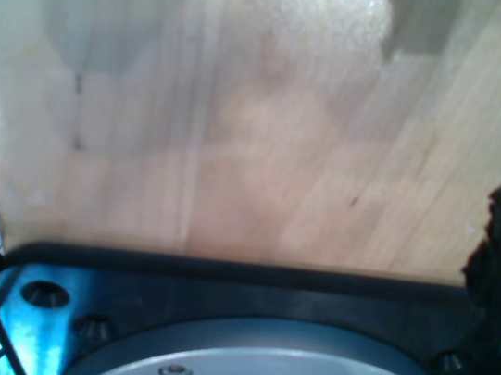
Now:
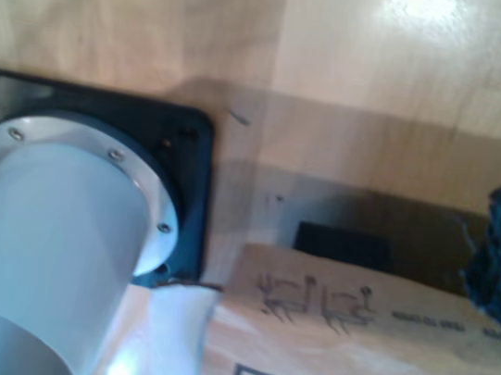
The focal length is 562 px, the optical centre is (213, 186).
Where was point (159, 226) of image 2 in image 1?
out of view
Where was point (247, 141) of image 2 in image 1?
out of view
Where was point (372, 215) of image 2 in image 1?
out of view
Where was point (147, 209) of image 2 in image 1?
out of view
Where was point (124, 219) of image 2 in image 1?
out of view
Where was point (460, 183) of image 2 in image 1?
out of view
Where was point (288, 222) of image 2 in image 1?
out of view
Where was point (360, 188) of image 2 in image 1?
out of view
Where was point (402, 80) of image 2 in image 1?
out of view
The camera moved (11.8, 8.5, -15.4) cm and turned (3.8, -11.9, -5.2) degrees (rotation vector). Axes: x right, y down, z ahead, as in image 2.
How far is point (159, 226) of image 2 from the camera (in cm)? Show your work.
Same point in image 1: out of view, so can't triangulate
Depth by eye ≈ 31.9 cm
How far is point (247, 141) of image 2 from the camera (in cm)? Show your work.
Same point in image 1: out of view, so can't triangulate
Depth by eye ≈ 28.7 cm
